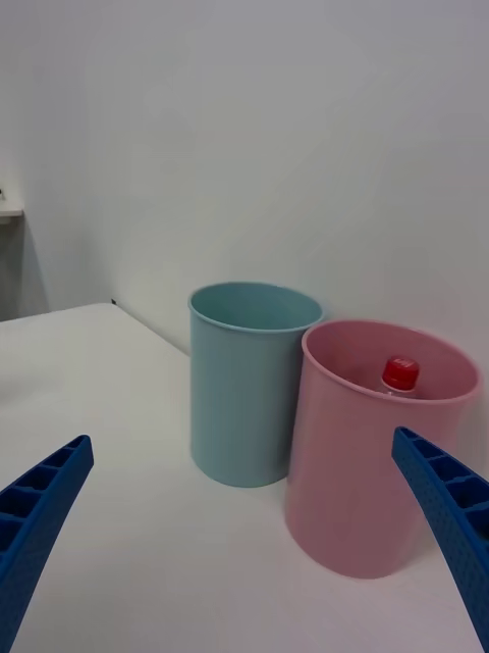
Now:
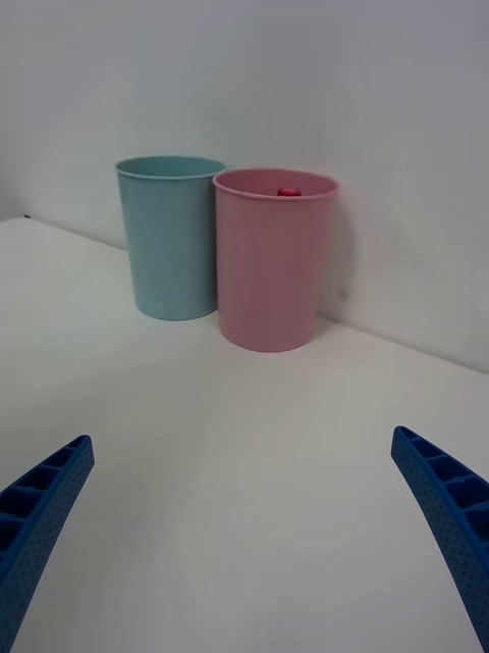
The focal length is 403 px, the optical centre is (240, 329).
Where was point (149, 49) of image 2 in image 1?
[254, 169]
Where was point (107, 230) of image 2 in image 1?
[184, 336]
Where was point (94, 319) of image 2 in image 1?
[138, 463]
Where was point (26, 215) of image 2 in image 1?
[113, 300]
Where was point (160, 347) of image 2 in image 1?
[204, 530]
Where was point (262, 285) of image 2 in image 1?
[348, 493]
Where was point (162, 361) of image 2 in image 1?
[201, 557]
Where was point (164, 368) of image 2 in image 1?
[201, 572]
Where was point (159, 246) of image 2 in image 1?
[225, 401]
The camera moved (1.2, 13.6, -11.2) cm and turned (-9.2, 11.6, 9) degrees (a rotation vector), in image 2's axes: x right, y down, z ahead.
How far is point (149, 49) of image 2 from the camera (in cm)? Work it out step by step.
Same point in image 1: (254, 169)
Lens distortion: too large to triangulate
Depth ~ 62.4 cm
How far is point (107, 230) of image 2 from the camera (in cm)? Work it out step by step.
Same point in image 1: (184, 336)
Lens distortion: small
With the camera's turn undone = (184, 336) rotated by (9.2, -11.6, -9) degrees = (93, 286)
Shift in y = 286 - 230 = 56 px
Pixels from centre = 286 - 329 = -43 px
Depth = (focal length * move down - pixels from centre * move ahead) / shift = (403 * 13.6 - (-43) * (-11.2)) / 56 = (5480.8 - 481.6) / 56 = 4999.2 / 56 = 89.3 cm
